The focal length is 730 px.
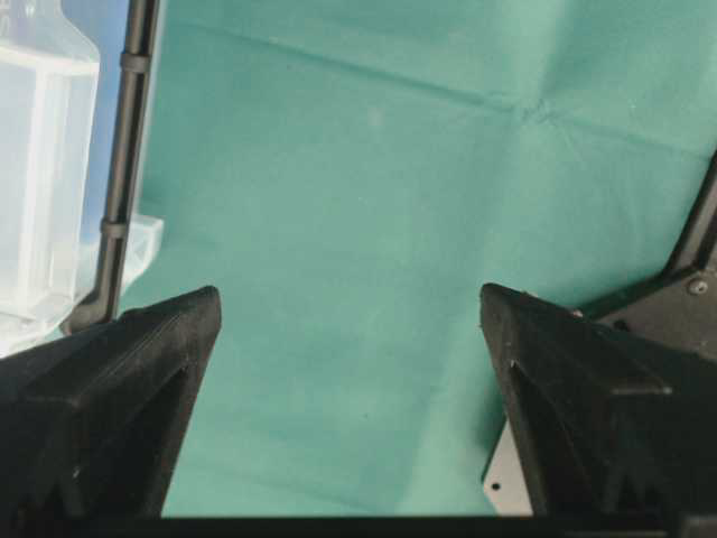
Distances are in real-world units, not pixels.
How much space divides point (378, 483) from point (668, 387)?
13.41 inches

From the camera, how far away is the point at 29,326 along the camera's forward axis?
0.677ft

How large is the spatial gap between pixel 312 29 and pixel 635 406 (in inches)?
10.94

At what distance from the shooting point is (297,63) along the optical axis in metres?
0.336

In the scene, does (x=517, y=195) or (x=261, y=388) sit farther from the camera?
(x=261, y=388)

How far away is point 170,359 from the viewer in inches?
5.12

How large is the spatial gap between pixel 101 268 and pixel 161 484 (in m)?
0.159

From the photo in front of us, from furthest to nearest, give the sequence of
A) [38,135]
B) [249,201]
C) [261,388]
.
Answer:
[261,388] > [249,201] > [38,135]

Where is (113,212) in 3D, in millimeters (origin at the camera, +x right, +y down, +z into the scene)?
(-87, -24, 261)

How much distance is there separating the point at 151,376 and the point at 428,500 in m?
0.326

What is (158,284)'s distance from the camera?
38.1cm

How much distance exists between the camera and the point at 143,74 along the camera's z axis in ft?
0.810

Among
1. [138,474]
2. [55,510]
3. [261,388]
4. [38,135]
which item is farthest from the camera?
[261,388]

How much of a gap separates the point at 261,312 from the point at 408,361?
8.2 cm

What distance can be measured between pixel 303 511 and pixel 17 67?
0.317 m

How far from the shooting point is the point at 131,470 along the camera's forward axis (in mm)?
120

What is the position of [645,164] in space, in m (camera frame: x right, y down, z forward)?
(0.136, -0.054, 0.341)

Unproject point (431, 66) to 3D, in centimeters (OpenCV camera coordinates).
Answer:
(3.5, -9.7, 33.3)

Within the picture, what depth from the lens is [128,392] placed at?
0.111 metres

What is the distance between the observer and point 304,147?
1.149 ft

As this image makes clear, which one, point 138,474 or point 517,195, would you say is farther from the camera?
point 517,195

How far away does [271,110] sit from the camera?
0.345 m

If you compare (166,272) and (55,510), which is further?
(166,272)
